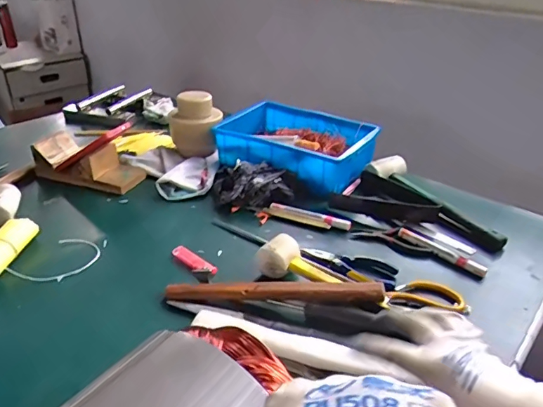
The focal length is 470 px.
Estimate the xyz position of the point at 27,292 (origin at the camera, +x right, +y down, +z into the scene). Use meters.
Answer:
(-0.327, 0.119, 0.625)

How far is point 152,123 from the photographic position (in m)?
1.17

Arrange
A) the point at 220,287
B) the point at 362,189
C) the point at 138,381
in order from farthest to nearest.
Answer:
1. the point at 362,189
2. the point at 220,287
3. the point at 138,381

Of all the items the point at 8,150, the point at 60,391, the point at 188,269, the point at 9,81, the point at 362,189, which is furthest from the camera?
the point at 9,81

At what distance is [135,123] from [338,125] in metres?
0.52

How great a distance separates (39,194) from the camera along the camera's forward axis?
33.91 inches

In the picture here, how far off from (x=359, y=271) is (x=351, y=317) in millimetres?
112

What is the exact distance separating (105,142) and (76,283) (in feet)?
1.03

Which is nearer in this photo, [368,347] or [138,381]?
[138,381]

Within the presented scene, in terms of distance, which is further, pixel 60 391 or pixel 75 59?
pixel 75 59

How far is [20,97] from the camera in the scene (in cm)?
246.3

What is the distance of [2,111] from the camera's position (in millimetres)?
2503

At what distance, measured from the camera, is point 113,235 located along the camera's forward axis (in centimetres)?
76.0

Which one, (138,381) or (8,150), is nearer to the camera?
(138,381)

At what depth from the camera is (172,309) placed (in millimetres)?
600

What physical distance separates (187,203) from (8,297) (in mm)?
323

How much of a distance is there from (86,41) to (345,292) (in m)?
2.54

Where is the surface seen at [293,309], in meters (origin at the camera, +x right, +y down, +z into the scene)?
(0.029, 0.136, 0.599)

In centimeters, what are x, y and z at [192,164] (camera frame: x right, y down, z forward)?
(-15.7, -7.8, 93.2)

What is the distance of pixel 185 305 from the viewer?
602 millimetres

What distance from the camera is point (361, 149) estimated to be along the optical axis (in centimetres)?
88.8

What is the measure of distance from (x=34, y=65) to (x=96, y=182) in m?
1.94

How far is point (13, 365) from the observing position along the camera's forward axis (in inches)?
20.67
